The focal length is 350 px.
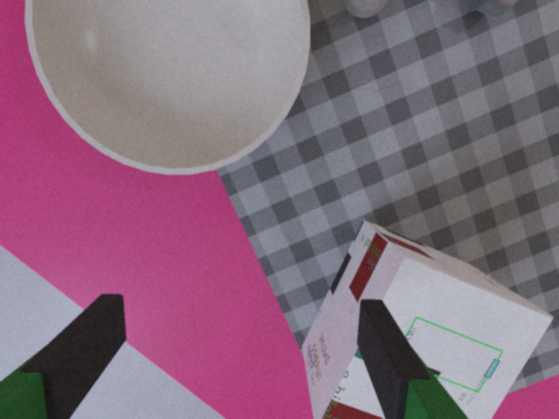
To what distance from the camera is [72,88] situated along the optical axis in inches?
6.44

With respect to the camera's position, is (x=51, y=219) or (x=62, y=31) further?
(x=51, y=219)

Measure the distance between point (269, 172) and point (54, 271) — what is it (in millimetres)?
136

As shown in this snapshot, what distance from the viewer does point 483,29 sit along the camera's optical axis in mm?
182

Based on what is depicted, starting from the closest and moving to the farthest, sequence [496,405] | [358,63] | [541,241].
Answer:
1. [496,405]
2. [358,63]
3. [541,241]

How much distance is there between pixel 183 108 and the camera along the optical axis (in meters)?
0.18

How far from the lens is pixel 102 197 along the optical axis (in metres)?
0.20

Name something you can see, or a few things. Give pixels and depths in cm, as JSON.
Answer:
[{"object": "box", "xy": [433, 318], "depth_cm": 14.3}, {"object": "bowl", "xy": [170, 75], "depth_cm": 17.8}]

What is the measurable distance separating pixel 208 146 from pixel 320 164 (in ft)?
0.20

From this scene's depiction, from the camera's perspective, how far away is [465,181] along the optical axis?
198 millimetres

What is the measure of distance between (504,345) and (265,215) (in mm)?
125

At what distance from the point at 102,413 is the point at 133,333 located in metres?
0.94

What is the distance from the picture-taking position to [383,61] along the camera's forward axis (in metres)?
0.18

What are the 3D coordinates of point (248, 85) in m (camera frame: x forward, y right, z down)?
(0.178, -0.016, -0.062)

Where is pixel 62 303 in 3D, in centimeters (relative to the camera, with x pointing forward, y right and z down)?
(86.7, -53.3, 23.1)

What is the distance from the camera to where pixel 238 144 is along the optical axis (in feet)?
0.55

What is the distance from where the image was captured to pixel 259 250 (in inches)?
7.95
